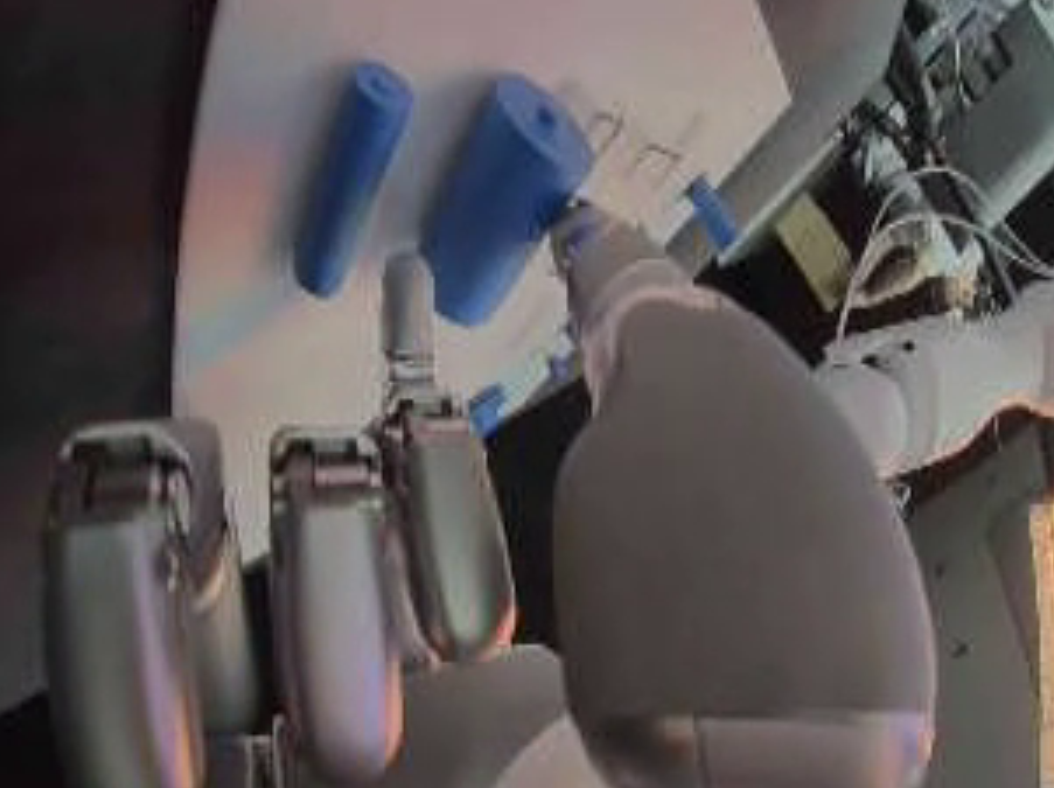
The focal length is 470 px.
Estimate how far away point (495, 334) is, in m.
0.281
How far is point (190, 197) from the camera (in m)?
0.086
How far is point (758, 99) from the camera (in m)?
0.260
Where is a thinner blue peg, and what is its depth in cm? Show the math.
Location: (351, 173)
Endpoints: (306, 293), (387, 73)
Apparent size = √((387 − 306)² + (293 − 73)²) = 234 px
Actual size ≈ 5.0 cm
Distance = focal length × actual size ÷ apparent size = 470 × 5.0 ÷ 234 = 10.0 cm
